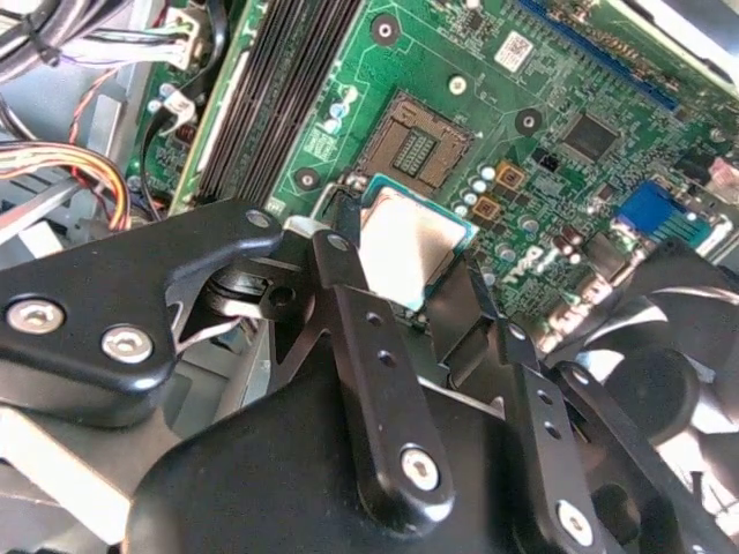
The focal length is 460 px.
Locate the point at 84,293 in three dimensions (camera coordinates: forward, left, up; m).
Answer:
(0.068, 0.043, -0.003)

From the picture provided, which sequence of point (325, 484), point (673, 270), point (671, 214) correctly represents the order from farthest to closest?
1. point (671, 214)
2. point (673, 270)
3. point (325, 484)

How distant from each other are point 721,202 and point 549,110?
90 mm

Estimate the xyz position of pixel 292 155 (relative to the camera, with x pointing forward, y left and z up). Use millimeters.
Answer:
(219, 36, 57)

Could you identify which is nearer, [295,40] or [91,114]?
[295,40]

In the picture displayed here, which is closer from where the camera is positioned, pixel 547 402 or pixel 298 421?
pixel 298 421

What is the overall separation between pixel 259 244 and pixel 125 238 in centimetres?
2.7

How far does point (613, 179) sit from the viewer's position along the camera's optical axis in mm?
221

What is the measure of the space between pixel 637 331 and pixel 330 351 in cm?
15.4

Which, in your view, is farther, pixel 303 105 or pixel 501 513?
pixel 303 105

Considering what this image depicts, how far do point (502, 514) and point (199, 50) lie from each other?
184 millimetres

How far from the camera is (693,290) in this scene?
169mm

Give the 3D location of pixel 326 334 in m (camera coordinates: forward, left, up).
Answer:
(0.090, 0.008, -0.012)

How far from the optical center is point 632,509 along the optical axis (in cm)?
9.4

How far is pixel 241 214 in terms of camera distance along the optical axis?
10.5 centimetres

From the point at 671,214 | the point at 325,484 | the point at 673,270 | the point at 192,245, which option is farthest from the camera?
the point at 671,214

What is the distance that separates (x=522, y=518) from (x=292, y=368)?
0.171 ft

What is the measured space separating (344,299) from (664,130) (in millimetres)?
198

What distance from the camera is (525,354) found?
11.2 cm

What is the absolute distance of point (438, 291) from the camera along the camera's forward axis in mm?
154

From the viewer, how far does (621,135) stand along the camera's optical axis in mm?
210

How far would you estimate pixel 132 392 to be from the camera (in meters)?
0.061

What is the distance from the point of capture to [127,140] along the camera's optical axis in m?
0.225
